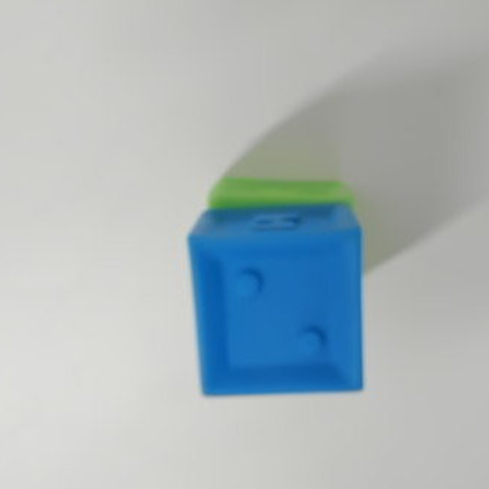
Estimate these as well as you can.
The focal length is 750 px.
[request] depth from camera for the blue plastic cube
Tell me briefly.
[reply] About 23.6 cm.
